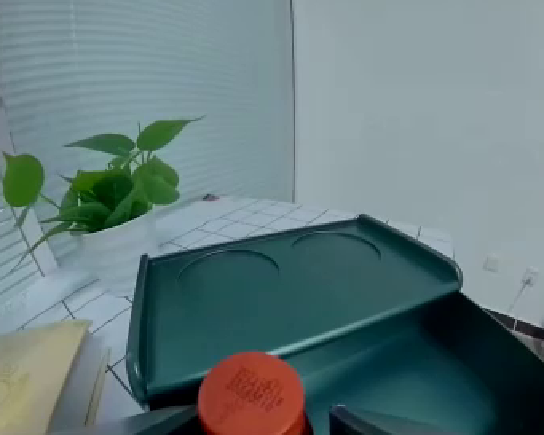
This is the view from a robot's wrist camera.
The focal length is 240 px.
Tell me which of the point at 177,88 and the point at 82,434 is more distant from the lens.
=> the point at 177,88
Of the point at 233,102 and the point at 372,250, which has the smaller depth?
=> the point at 372,250
What's the z-distance of the point at 264,265 from the camera, in inches?
=> 8 inches
How much is the distance from the point at 372,250 to the point at 264,265, in inches?
=> 4 inches
distance from the point at 233,102 to the point at 82,434, in inches?
=> 35 inches
quick check: the point at 40,268 or the point at 292,231 closer to cam?
=> the point at 292,231
